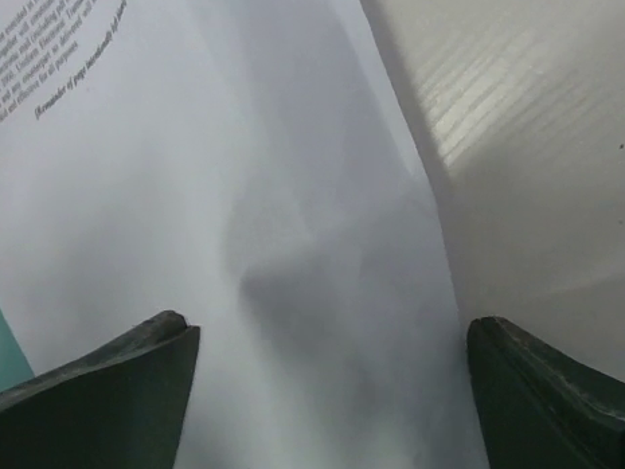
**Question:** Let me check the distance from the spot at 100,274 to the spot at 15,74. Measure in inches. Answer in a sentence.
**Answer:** The 3D distance between the spot at 100,274 and the spot at 15,74 comes to 3.0 in.

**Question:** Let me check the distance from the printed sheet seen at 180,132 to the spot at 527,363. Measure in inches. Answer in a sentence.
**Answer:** The 3D distance between the printed sheet seen at 180,132 and the spot at 527,363 comes to 4.8 in.

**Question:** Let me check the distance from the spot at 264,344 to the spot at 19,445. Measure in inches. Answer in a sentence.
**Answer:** The 3D distance between the spot at 264,344 and the spot at 19,445 comes to 4.4 in.

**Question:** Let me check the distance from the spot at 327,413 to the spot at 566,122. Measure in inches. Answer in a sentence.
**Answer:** The 3D distance between the spot at 327,413 and the spot at 566,122 comes to 4.2 in.

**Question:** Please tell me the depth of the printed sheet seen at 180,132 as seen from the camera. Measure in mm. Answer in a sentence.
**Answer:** The camera sees the printed sheet seen at 180,132 at a depth of 180 mm.

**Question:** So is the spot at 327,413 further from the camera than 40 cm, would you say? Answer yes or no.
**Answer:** No.

